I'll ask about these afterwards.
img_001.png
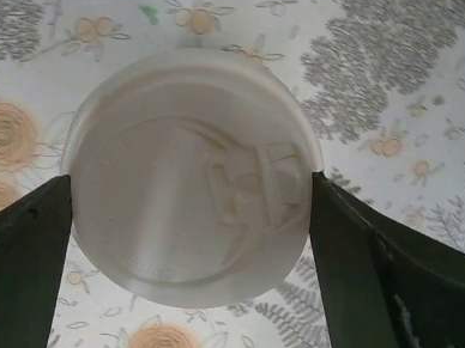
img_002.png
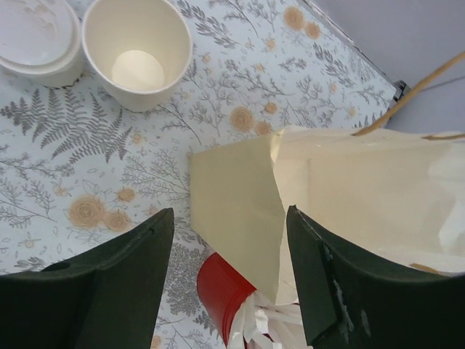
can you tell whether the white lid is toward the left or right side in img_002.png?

Left

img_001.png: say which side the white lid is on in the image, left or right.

Left

